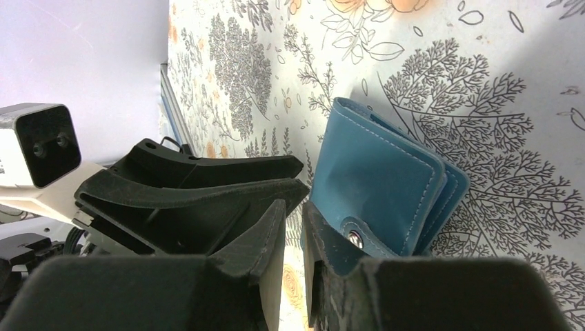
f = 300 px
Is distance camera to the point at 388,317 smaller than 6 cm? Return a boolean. true
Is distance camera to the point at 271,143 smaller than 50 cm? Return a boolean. true
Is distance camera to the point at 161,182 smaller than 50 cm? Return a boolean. true
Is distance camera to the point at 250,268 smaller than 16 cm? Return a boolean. true
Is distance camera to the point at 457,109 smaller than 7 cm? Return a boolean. false
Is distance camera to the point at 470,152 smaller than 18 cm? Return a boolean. true
